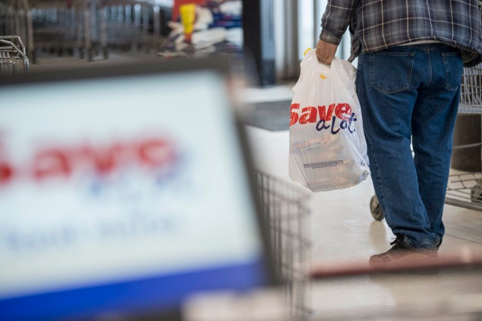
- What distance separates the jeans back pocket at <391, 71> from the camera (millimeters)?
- 4987 mm.
